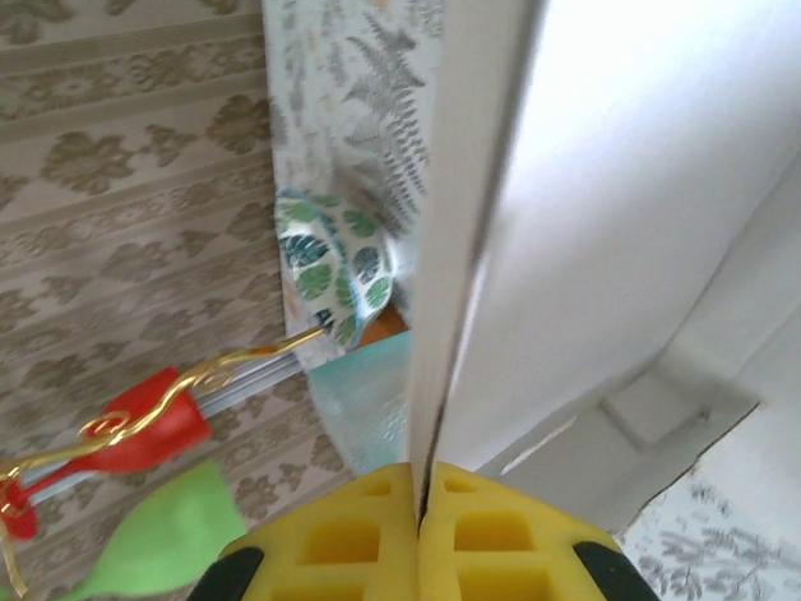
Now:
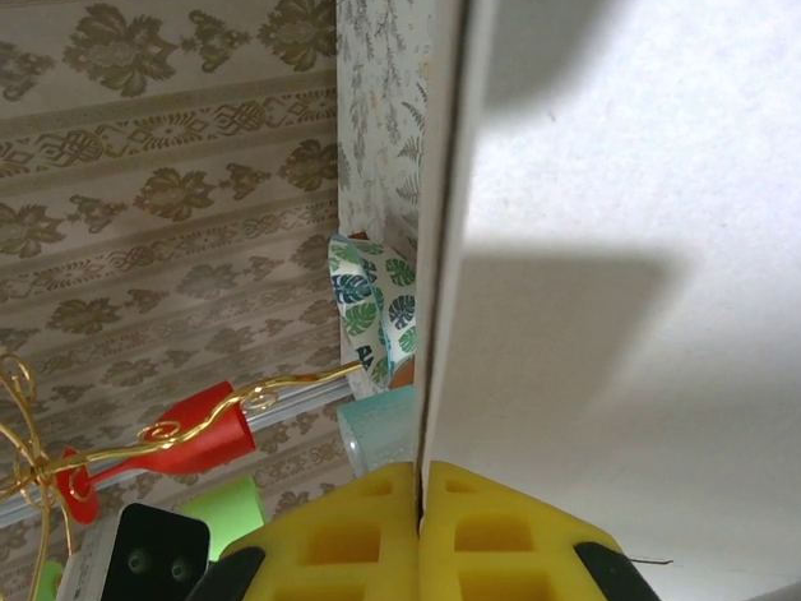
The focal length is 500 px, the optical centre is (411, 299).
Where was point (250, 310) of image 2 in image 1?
[186, 291]
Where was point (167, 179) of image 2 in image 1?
[77, 145]
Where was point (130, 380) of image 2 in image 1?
[56, 381]
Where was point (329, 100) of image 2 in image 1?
[256, 48]
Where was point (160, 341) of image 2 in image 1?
[86, 334]
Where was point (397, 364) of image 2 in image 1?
[365, 321]
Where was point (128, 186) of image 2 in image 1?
[29, 156]
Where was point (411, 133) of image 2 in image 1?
[359, 71]
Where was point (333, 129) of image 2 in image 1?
[263, 82]
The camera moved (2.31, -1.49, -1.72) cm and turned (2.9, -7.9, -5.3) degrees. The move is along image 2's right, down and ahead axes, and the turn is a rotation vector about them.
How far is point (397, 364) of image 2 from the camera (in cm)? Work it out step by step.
Match in image 1: (365, 321)
Lens distortion: small
Without the rotation = (365, 321) rotated by (-2.9, 7.9, 5.3) degrees = (431, 345)
Shift in x = 431 - 397 = 34 px
Pixels from centre = 431 - 411 = 20 px
Depth = (focal length × move right - pixels from centre × move ahead) / shift = (500 × 2.31 - 20 × (-1.72)) / 34 = (1155 - (-34.4)) / 34 = 1189.4 / 34 = 35.0 cm
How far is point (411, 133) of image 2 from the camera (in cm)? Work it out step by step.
Match in image 1: (359, 71)
Lens distortion: small
Without the rotation = (359, 71) rotated by (-2.9, 7.9, 5.3) degrees = (448, 101)
Shift in x = 448 - 411 = 37 px
Pixels from centre = 448 - 411 = 37 px
Depth = (focal length × move right - pixels from centre × move ahead) / shift = (500 × 2.31 - 37 × (-1.72)) / 37 = (1155 - (-63.64)) / 37 = 1218.64 / 37 = 32.9 cm
